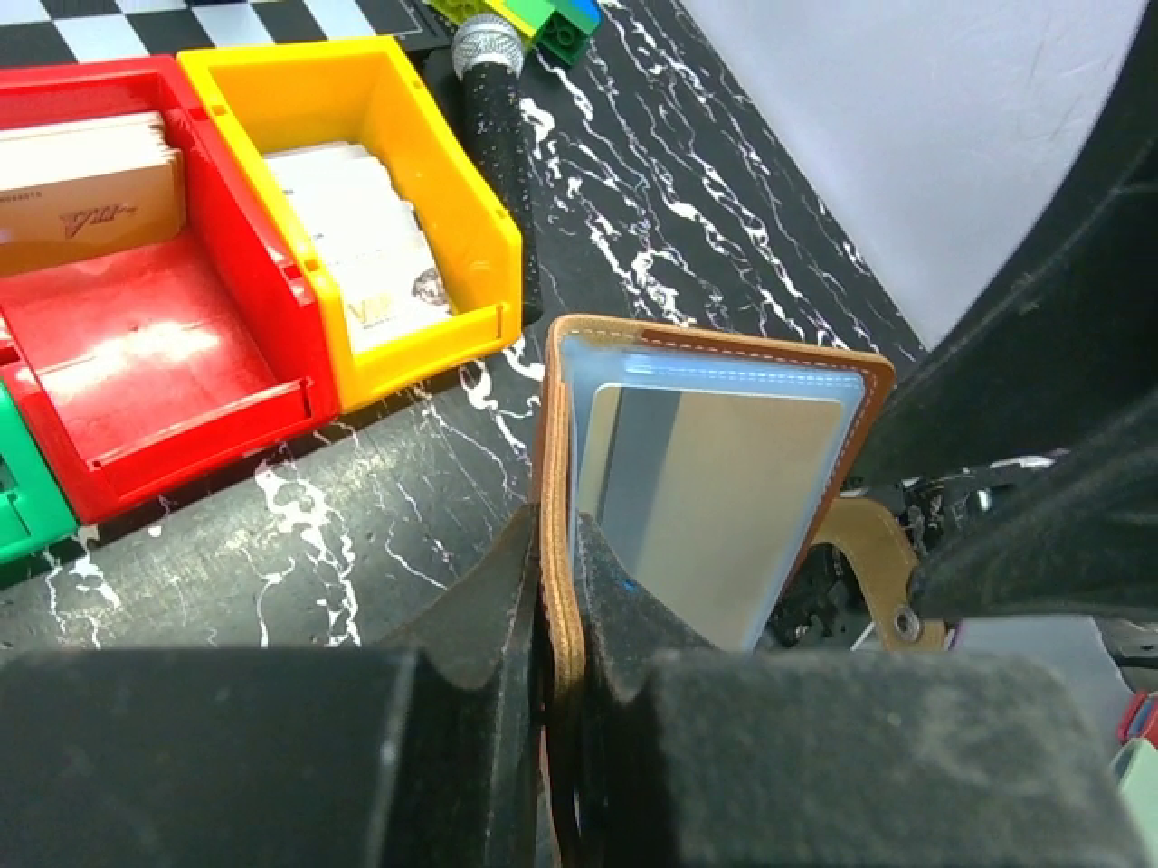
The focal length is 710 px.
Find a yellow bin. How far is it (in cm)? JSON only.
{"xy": [275, 98], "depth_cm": 37.6}
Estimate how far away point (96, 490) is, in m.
0.28
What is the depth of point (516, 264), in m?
0.40
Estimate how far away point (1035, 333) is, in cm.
15.6
